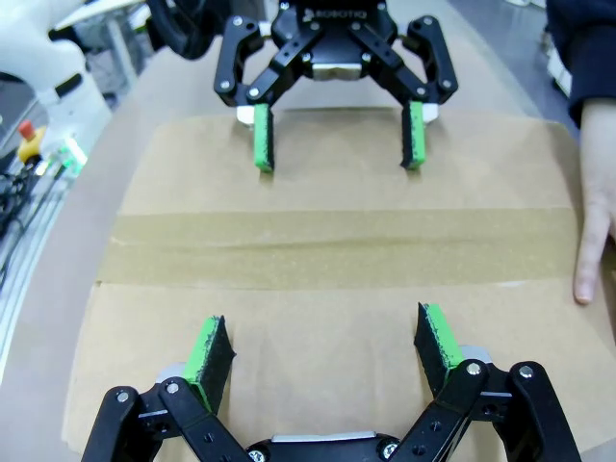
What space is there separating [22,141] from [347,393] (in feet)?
2.98

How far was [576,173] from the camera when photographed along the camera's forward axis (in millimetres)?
204

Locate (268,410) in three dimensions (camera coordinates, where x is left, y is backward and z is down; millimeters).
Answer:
(18, -137, 74)

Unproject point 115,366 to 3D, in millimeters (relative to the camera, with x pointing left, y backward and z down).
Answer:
(99, -151, 66)

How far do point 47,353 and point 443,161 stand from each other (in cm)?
37.8

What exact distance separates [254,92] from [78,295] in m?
0.26

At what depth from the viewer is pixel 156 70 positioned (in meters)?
0.54

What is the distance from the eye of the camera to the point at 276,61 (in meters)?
0.20

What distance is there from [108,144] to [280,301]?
399 millimetres

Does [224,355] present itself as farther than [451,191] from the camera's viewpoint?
No

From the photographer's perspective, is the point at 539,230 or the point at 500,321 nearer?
the point at 500,321

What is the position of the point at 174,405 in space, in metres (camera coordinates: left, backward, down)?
(0.038, -0.087, 0.048)

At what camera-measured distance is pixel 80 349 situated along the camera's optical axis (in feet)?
0.51

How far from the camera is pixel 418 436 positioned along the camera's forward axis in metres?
0.07

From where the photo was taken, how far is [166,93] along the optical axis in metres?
0.48

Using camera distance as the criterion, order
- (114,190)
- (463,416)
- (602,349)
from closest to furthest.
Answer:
(463,416), (602,349), (114,190)

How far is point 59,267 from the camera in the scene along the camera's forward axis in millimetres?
310

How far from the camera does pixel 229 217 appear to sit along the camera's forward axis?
21.1 centimetres

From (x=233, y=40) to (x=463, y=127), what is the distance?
0.18m

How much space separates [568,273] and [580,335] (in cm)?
3.9

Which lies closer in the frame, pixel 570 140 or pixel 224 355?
pixel 224 355

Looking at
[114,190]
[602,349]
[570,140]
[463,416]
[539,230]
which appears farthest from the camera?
[114,190]

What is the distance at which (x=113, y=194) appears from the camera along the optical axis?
14.32 inches
